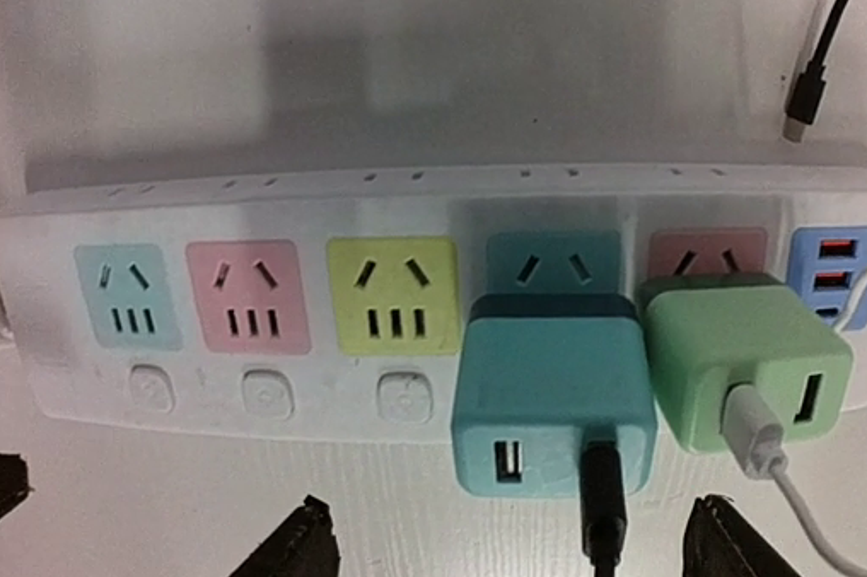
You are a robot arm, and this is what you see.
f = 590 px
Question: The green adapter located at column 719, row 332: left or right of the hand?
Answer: Right

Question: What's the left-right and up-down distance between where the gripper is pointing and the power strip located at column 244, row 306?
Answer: 7.2 cm to the left, 0.5 cm up

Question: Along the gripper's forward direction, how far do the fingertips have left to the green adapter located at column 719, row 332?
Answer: Roughly 3.8 cm

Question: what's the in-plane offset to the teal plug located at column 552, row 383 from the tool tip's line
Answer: 0.9 cm to the right, 1.1 cm up

